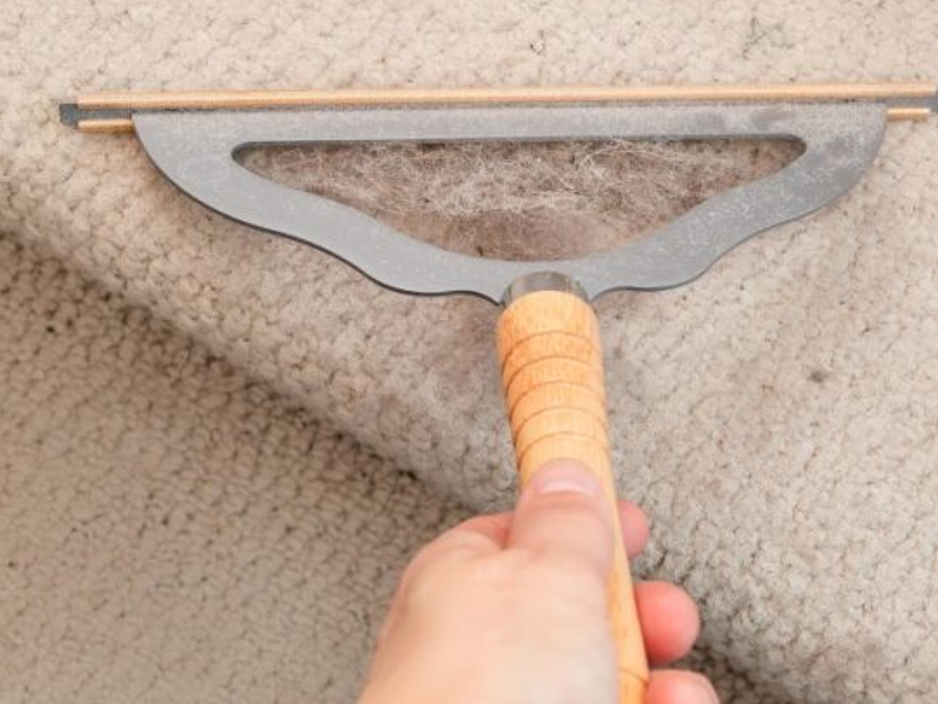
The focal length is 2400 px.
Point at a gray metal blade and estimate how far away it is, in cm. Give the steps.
Location: (488, 279)
Edge pixels: (170, 177), (866, 166)
Size in the image = √((866 - 170)² + (177 - 166)²) = 696 px
Real size ≈ 18.0 cm
Distance = focal length × real size / size in the image = 2400 × 18.0 / 696 = 62.1 cm
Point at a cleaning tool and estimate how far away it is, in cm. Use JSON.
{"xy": [535, 303], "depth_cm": 59.2}
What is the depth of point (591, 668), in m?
0.53
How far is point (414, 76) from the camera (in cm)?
64.8
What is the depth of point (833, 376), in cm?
64.7
